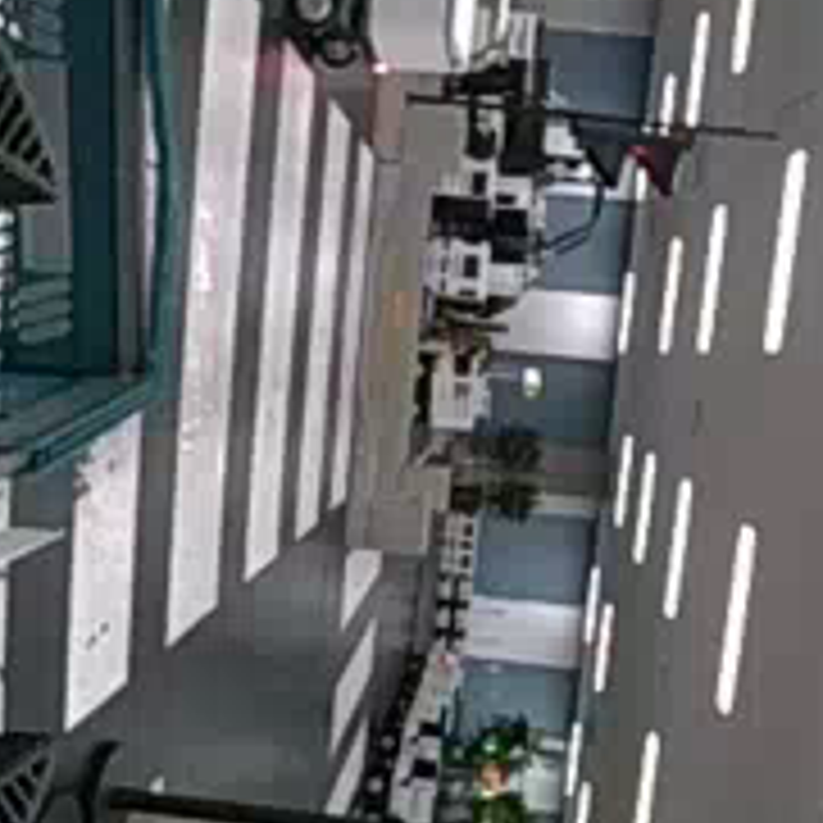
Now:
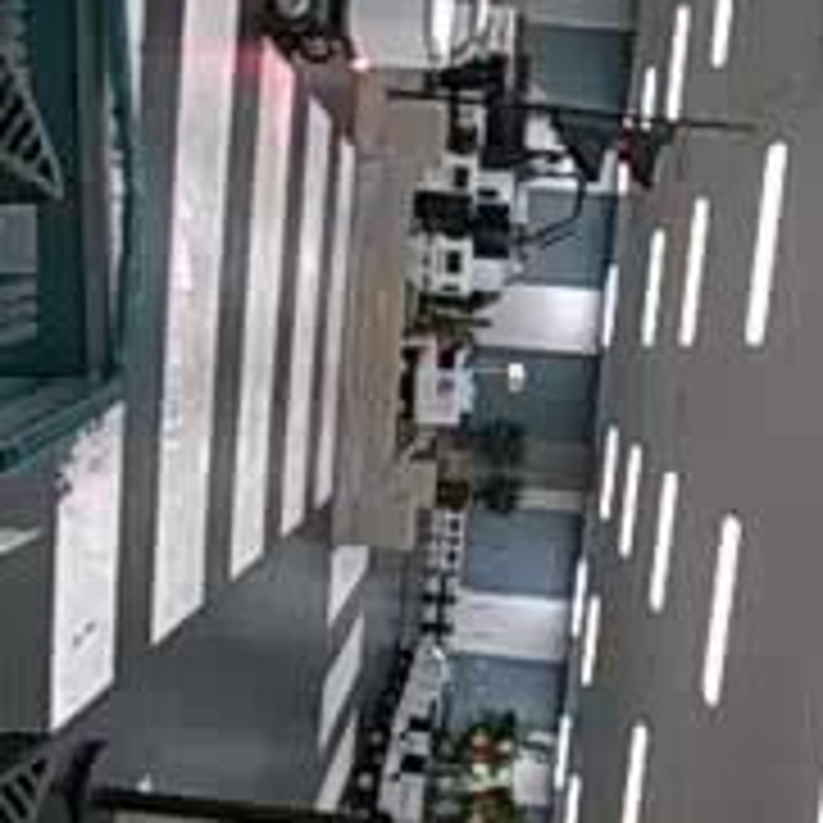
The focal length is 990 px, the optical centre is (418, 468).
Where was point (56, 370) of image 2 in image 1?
[86, 369]
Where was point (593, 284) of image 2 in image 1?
[610, 289]
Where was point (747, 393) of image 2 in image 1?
[765, 400]
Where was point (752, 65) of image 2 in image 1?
[773, 72]
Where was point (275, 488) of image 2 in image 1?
[290, 490]
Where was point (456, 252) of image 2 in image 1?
[474, 257]
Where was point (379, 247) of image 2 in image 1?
[397, 252]
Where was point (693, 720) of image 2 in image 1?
[706, 728]
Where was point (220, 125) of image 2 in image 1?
[241, 127]
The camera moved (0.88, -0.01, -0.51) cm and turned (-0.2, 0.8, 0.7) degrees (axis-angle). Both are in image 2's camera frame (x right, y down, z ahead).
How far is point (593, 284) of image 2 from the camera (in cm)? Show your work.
Same point in image 1: (610, 289)
Lens distortion: small
Without the rotation = (610, 289) rotated by (0.2, -0.8, -0.7) degrees = (594, 284)
Shift in x = 594 - 593 = 1 px, too small to triangulate
Depth ≈ 1259.1 cm
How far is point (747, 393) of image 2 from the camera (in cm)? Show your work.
Same point in image 1: (765, 400)
Lens distortion: small
Without the rotation = (765, 400) rotated by (0.2, -0.8, -0.7) degrees = (749, 393)
Shift in x = 749 - 747 = 2 px, too small to triangulate
Depth ≈ 635.2 cm
